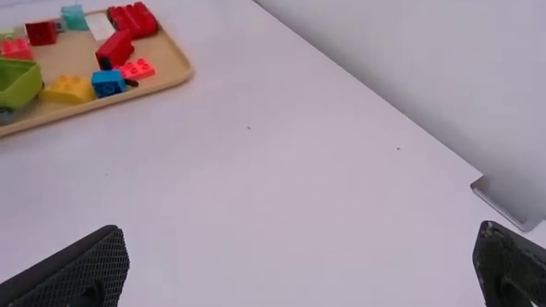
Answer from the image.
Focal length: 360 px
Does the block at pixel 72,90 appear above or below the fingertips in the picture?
above

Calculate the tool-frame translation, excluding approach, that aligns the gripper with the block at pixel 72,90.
left: 273mm, then down: 94mm

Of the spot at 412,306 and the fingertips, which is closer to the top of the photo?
the fingertips

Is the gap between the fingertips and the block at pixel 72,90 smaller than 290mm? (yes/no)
no

